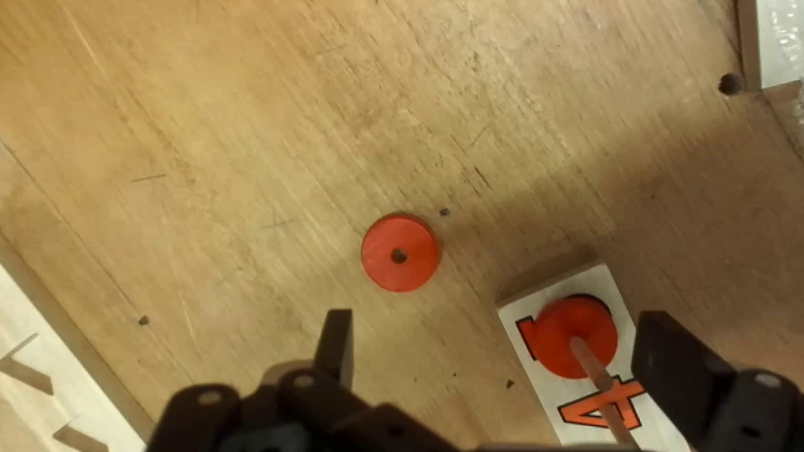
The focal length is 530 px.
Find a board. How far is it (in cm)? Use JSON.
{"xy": [571, 399], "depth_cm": 25.1}
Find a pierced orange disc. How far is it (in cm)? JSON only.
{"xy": [398, 243], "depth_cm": 24.6}
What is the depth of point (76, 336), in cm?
28.5
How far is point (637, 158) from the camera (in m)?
0.236
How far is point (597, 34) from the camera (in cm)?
22.7
